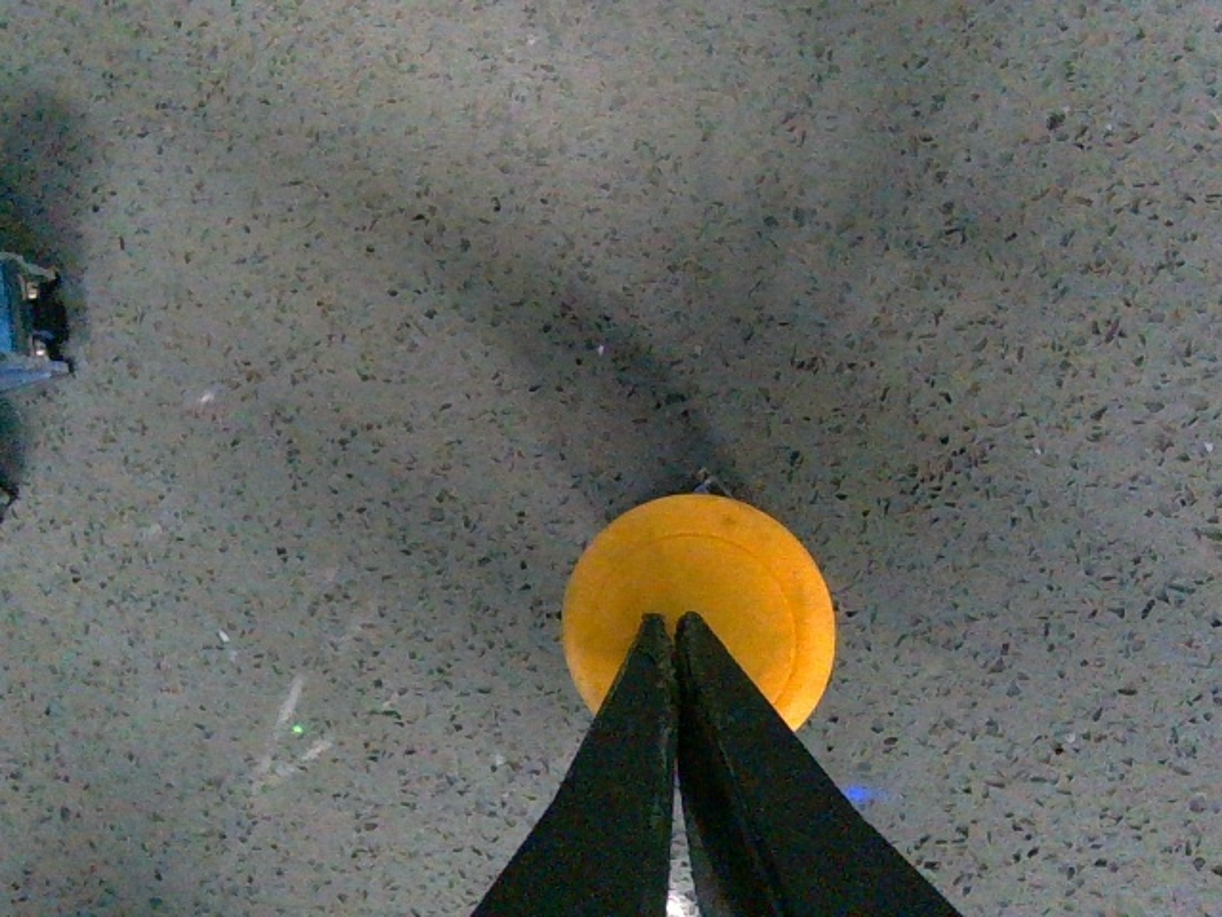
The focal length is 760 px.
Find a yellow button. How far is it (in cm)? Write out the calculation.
Pixel: (724, 562)
Edge pixels: (565, 595), (835, 618)
Apparent size = sqrt((835 - 565)^2 + (618 - 595)^2) = 271 px
Real size: about 3.8 cm
Depth = focal length * real size / apparent size = 760 * 3.8 / 271 = 10.7 cm
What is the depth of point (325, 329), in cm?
17.3
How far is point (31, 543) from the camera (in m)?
0.181
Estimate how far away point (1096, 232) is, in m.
0.148
